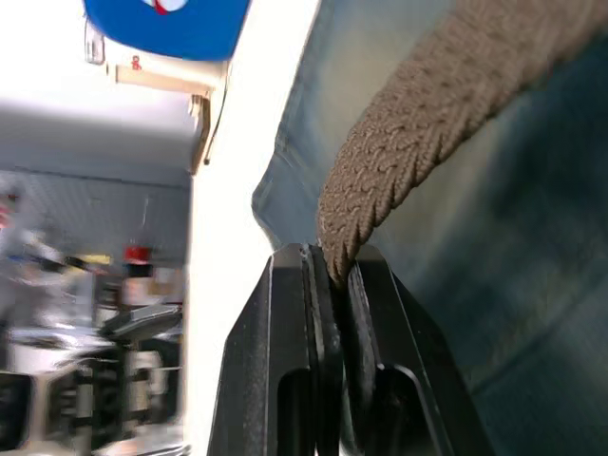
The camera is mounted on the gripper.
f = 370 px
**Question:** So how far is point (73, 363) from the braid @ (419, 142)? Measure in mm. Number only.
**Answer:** 267

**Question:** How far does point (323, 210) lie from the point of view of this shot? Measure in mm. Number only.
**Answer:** 79

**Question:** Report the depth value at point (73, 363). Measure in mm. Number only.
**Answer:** 241

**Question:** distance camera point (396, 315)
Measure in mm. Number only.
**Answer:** 63

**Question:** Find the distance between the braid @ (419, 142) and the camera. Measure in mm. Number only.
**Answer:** 64

